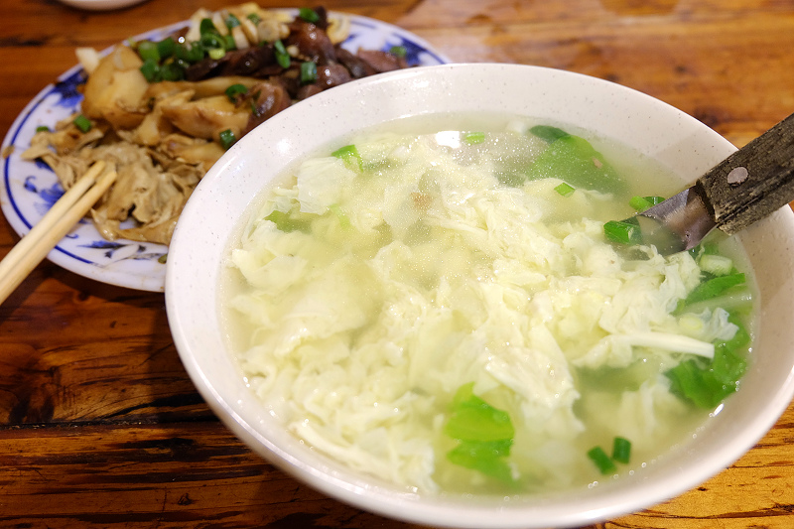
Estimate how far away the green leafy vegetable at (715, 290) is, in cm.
21.0
